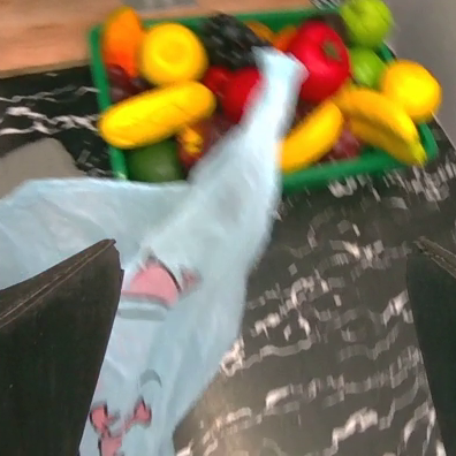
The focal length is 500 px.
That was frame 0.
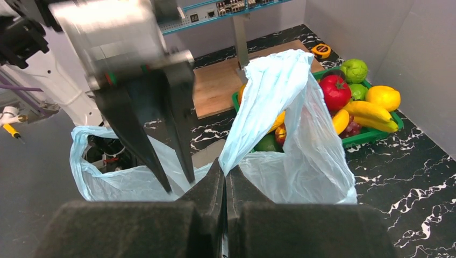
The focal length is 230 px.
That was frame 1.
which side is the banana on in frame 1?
right
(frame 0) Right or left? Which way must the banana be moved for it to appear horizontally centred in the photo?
left
